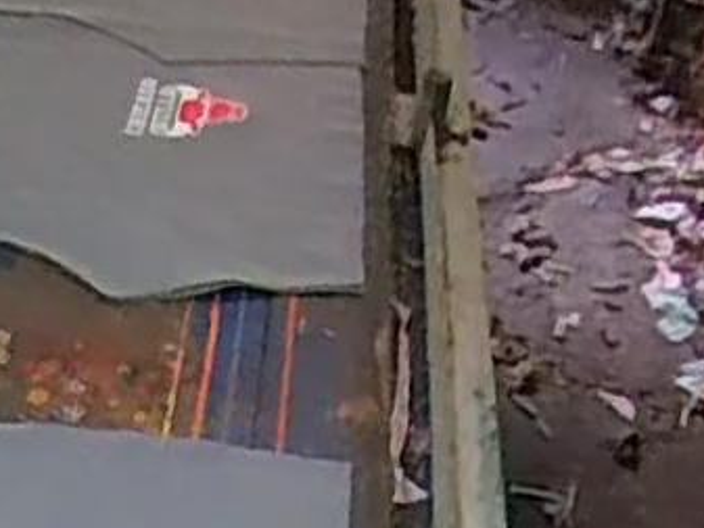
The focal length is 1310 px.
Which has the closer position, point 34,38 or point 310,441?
point 310,441

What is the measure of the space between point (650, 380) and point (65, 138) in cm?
143.7

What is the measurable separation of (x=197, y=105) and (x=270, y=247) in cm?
16.7

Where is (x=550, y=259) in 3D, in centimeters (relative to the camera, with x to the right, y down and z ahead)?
(35.3, -0.6, 239.3)

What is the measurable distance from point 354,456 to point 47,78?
43.6 centimetres

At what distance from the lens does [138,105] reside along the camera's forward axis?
0.965 m

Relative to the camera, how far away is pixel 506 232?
246.0 cm

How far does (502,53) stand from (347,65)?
1848 millimetres

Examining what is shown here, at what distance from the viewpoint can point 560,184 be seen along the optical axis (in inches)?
101.34

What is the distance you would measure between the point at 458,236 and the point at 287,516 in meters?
0.311

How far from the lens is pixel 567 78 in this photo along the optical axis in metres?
2.850

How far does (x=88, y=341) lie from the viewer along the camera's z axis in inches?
29.58

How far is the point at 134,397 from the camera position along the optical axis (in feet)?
2.352

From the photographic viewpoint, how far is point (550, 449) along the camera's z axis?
199.5 cm

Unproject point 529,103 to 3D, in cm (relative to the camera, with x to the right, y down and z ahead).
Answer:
(36.4, -33.1, 278.8)

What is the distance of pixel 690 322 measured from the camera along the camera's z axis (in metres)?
2.253

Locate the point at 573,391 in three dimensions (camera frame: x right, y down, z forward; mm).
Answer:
(346, 202, 2093)

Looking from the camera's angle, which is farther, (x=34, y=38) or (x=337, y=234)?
(x=34, y=38)

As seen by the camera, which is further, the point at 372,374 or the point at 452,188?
the point at 452,188

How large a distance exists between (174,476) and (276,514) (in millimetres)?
58

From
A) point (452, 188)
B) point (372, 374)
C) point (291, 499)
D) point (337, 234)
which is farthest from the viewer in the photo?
point (452, 188)

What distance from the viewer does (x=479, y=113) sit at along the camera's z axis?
8.929ft

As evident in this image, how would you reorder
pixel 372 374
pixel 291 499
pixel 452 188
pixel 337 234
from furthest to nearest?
pixel 452 188 → pixel 337 234 → pixel 372 374 → pixel 291 499
